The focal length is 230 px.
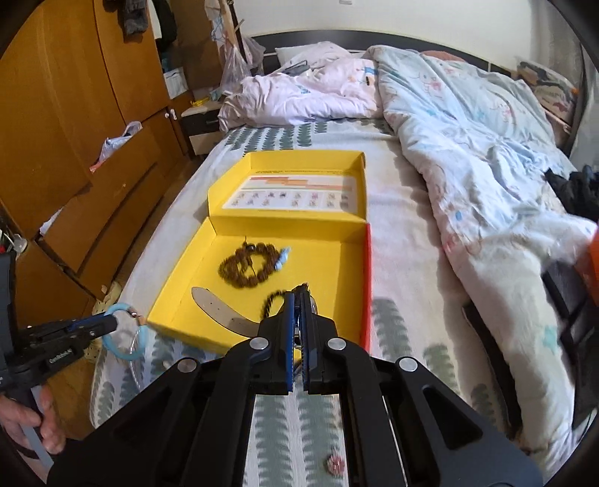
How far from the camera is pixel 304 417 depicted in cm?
24.6

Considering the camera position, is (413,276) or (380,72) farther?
(380,72)

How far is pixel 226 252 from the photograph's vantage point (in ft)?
1.520

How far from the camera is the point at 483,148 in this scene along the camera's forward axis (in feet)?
1.946

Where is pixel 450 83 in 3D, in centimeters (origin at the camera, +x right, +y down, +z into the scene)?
(75.1, -75.9, 73.8)

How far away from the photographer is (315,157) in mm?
607

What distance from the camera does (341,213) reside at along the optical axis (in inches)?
16.92

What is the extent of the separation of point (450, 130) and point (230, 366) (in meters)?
0.983

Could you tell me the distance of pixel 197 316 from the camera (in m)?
0.361

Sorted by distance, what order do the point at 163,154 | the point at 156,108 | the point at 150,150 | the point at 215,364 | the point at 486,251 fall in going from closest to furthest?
the point at 215,364 → the point at 486,251 → the point at 150,150 → the point at 156,108 → the point at 163,154

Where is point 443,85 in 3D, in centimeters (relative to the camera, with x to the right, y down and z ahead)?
(68.5, -71.7, 73.2)

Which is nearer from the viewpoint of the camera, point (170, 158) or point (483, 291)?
point (483, 291)

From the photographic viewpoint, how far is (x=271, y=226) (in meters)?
0.456

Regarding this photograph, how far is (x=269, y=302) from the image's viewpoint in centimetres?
36.0

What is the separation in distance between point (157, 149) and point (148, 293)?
1.043 meters

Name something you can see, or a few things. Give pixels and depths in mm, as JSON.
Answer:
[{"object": "crumpled duvet", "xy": [467, 157], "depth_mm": 436}, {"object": "leaf-patterned sheet", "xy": [396, 326], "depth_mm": 314}]

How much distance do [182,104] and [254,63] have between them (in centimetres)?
69.7

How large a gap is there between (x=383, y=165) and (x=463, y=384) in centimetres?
57.7
